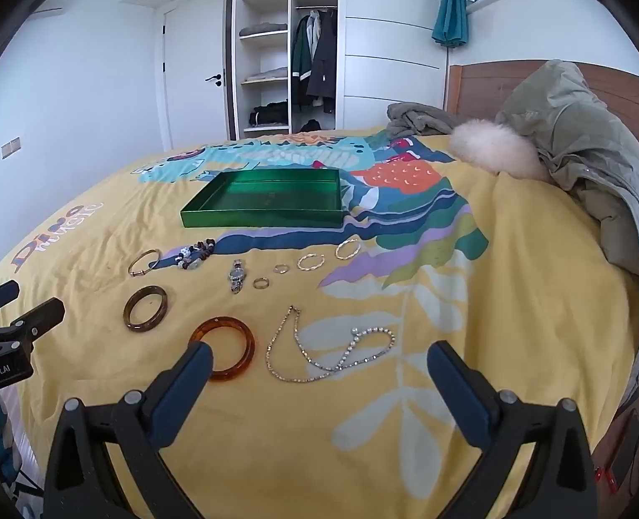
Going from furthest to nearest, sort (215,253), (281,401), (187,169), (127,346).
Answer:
(187,169) > (215,253) > (127,346) > (281,401)

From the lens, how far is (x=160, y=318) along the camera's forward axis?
10.72 inches

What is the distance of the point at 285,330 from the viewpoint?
0.870 ft

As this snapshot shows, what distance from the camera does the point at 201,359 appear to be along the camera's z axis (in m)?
0.09

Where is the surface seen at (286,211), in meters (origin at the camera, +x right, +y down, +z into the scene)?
(-0.054, -0.079, 0.419)

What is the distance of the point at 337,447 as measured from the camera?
0.17 meters

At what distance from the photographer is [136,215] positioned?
0.50m

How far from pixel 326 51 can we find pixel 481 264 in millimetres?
1711

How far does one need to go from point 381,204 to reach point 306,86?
1503mm

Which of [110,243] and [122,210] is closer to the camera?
[110,243]

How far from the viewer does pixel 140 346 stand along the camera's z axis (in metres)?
0.24

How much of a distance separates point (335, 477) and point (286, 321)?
6.77 inches

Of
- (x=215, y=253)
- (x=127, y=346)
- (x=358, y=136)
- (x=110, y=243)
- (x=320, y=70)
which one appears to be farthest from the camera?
(x=320, y=70)

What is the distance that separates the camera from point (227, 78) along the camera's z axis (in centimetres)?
167.4

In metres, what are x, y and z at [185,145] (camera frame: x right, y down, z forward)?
(-1.370, -1.181, 2.190)

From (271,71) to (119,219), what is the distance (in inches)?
67.74

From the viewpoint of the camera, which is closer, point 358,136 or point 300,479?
point 300,479

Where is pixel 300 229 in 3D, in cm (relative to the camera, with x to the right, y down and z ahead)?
(-3.2, -5.0, 42.9)

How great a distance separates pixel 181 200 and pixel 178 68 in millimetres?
2269

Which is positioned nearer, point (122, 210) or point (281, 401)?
point (281, 401)

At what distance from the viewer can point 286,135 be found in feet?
3.91

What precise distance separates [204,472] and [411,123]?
107.1 centimetres

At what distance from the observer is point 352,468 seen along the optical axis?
148 mm
